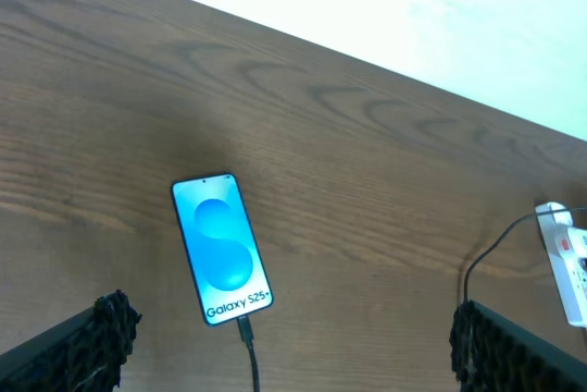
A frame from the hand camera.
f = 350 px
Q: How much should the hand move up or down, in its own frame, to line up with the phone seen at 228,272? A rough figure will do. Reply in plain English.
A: The up/down offset of the phone seen at 228,272 from the tool axis, in the gripper frame, is 16 cm down.
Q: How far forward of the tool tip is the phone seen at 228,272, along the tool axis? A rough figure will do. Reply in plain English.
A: Along the gripper's pointing direction, the phone seen at 228,272 lies ahead of the fingertips by 22 cm.
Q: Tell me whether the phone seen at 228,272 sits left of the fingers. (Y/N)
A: Y
